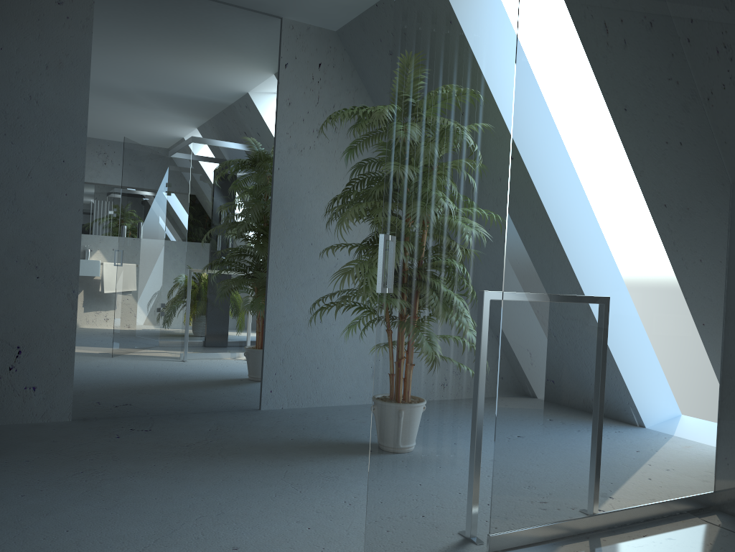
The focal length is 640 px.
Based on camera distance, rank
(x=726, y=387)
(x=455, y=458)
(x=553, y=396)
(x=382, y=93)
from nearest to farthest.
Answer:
(x=726, y=387) → (x=553, y=396) → (x=455, y=458) → (x=382, y=93)

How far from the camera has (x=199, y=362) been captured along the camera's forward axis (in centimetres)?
387

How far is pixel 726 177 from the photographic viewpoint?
1.32m

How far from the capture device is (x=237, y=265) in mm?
3969

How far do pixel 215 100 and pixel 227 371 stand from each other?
1.67m

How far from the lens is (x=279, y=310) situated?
13.4 ft

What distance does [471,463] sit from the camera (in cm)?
154

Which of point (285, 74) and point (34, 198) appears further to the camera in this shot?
point (285, 74)

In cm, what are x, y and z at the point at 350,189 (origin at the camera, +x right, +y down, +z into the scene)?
(-9, -47, 345)

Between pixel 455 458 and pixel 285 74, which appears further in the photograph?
pixel 285 74

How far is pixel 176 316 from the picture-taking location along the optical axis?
3797 mm

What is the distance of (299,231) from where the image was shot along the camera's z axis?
4.15 meters

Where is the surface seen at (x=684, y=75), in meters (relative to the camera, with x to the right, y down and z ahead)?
(0.68, -0.43, 1.36)

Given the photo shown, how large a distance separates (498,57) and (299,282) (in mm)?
2785

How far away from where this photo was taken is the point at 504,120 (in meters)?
1.53

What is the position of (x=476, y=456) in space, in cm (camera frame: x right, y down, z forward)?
(26, 43, 154)

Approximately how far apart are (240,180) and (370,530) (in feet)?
8.99

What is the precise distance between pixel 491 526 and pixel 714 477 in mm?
502

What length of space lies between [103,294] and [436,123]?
2.64 metres

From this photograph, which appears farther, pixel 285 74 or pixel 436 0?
pixel 285 74

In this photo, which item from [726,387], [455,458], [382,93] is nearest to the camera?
[726,387]

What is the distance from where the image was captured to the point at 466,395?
61.2 inches

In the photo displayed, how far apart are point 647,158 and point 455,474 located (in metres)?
0.86
